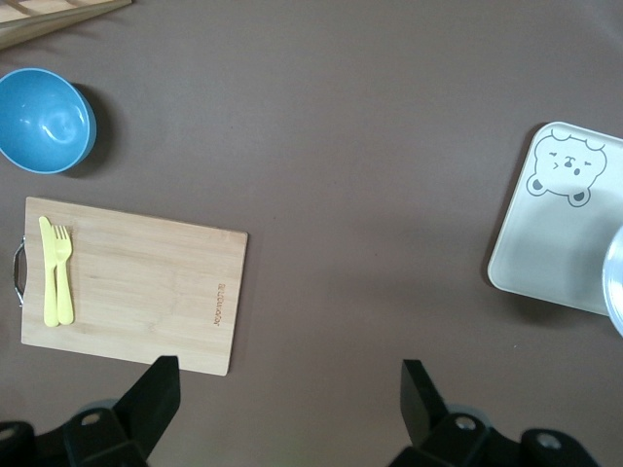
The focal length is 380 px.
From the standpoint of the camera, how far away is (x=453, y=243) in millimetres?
594

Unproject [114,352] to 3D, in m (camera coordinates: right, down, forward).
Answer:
(-0.322, 0.186, 0.603)

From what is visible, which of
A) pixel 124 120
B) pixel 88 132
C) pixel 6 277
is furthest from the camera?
pixel 6 277

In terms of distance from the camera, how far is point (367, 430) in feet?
2.130

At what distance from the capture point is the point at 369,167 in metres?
0.570

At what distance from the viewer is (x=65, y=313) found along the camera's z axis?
58.4 centimetres

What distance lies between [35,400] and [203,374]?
287mm

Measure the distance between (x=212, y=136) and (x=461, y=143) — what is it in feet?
1.224

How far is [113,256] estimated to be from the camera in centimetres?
57.5

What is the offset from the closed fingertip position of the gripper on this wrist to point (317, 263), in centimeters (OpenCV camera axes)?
(1.6, -2.2, 43.1)

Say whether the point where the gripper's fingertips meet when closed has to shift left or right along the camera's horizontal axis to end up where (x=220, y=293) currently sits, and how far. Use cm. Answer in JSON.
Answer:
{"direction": "left", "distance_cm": 13.6}

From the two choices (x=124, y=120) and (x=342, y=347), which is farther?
(x=342, y=347)

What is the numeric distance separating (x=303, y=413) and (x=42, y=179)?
0.556 metres

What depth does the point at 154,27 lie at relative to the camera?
1.737 ft

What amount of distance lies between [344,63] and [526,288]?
45.1 centimetres

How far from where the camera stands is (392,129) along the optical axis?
56.1cm

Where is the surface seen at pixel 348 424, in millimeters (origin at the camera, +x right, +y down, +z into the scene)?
(58, 322, 647)

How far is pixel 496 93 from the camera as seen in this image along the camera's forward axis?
1.820ft

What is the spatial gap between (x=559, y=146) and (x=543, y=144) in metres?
0.025

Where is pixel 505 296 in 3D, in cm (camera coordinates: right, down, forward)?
(31.1, 9.5, 61.0)

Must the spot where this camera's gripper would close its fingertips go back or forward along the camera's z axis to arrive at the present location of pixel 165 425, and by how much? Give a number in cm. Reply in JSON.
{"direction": "back", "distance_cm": 2.8}

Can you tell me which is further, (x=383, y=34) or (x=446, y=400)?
(x=446, y=400)

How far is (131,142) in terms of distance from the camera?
55.7cm

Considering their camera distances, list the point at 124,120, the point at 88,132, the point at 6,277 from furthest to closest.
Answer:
the point at 6,277, the point at 124,120, the point at 88,132

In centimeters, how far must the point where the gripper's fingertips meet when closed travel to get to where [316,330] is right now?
45.9

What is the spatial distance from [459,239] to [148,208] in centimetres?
48.5

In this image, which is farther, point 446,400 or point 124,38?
point 446,400
